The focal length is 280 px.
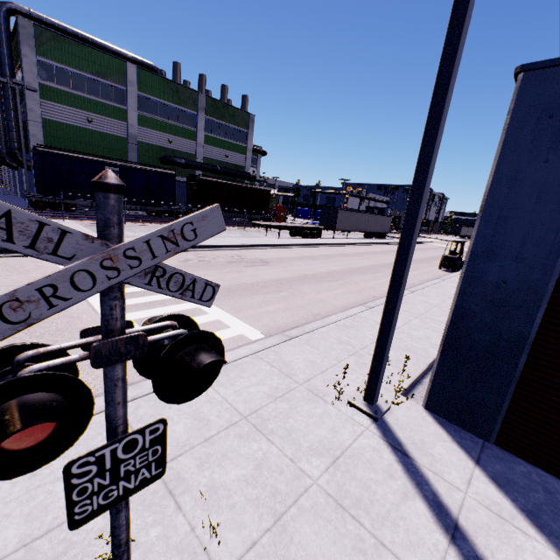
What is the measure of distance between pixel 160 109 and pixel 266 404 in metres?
36.9

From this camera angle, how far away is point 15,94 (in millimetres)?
23891

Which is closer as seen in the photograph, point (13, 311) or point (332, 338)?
point (13, 311)

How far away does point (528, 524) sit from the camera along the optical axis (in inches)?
118

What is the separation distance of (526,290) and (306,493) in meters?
3.66

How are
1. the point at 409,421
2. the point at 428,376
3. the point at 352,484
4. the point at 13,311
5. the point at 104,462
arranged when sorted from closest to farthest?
1. the point at 13,311
2. the point at 104,462
3. the point at 352,484
4. the point at 409,421
5. the point at 428,376

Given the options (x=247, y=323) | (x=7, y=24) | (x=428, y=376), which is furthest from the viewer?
(x=7, y=24)

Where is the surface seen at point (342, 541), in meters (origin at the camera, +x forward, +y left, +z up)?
(2.63, -0.59, -2.45)

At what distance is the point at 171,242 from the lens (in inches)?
51.7

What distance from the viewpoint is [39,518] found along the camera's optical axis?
2.51 m

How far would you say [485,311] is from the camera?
155 inches

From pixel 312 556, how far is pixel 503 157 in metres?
4.94

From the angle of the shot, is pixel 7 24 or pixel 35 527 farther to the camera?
pixel 7 24

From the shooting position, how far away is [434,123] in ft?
11.3

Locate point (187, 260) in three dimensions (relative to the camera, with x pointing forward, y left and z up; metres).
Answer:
(14.23, 4.69, 1.00)

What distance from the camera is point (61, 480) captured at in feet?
9.34

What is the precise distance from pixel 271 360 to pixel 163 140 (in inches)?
1373

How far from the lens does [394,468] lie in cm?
346

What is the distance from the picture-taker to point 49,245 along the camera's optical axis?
101 cm

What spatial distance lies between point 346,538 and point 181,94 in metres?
40.2

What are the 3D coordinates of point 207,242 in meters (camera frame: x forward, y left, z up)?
(18.72, 4.83, 2.49)

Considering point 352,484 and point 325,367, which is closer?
point 352,484

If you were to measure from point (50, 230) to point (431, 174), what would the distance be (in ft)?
13.2
